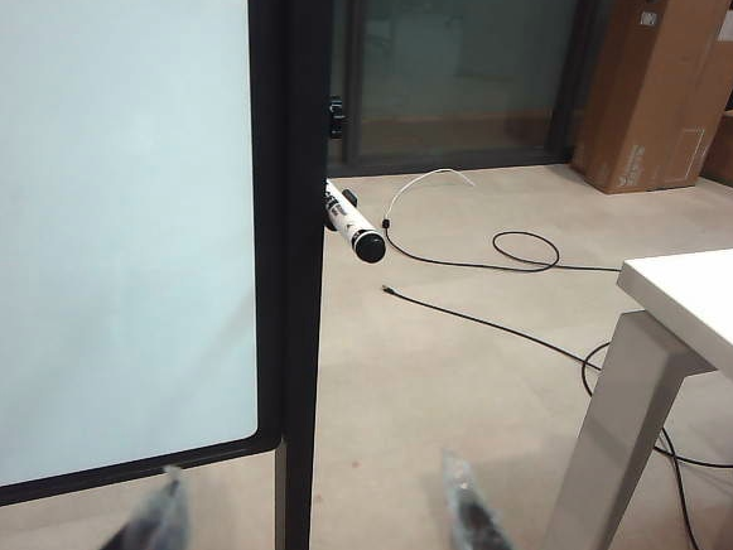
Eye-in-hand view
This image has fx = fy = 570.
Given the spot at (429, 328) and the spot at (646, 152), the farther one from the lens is the spot at (646, 152).
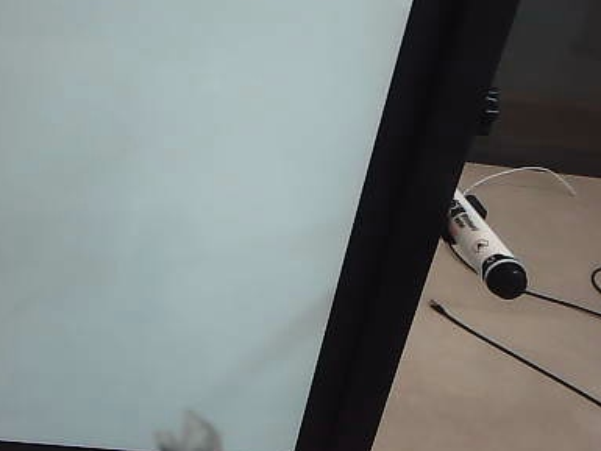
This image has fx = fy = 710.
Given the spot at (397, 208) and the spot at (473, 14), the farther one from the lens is the spot at (397, 208).
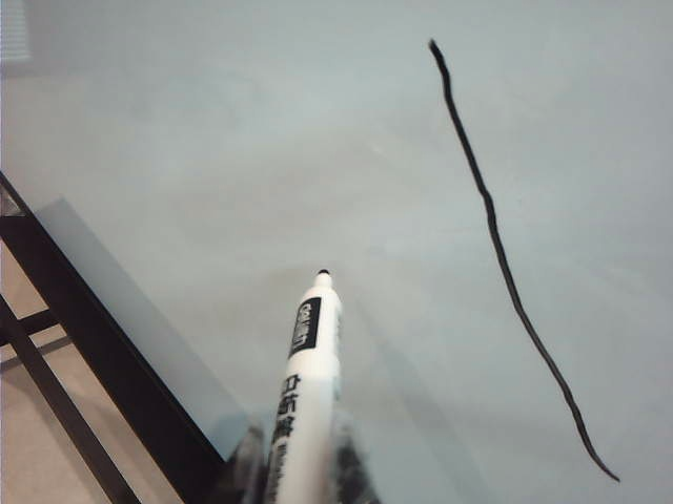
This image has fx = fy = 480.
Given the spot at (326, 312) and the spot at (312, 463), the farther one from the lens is the spot at (326, 312).
